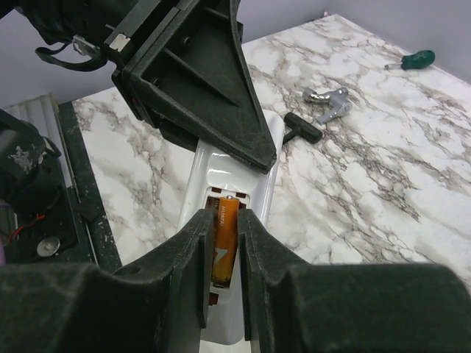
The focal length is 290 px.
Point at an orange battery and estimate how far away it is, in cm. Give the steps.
Pixel: (226, 227)
Edges: (222, 286), (229, 197)
Size in the image = sqrt((229 - 222)^2 + (286 - 197)^2) = 89 px
Actual size ≈ 4.6 cm
Distance = focal length * actual size / size in the image = 290 * 4.6 / 89 = 15.0 cm
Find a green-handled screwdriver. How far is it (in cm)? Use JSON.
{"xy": [422, 59], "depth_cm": 58.6}
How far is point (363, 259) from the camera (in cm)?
36.3
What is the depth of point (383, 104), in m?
0.542
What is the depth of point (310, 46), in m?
0.680
